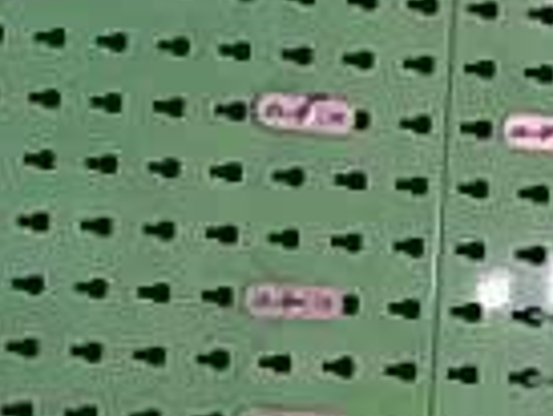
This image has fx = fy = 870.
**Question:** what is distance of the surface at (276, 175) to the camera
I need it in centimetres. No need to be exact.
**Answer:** It's 72 centimeters away.

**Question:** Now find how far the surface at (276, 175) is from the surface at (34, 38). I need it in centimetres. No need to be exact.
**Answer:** I get 22 centimeters.

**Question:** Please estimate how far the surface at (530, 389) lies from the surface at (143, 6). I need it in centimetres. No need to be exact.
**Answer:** Somewhere around 44 centimeters.

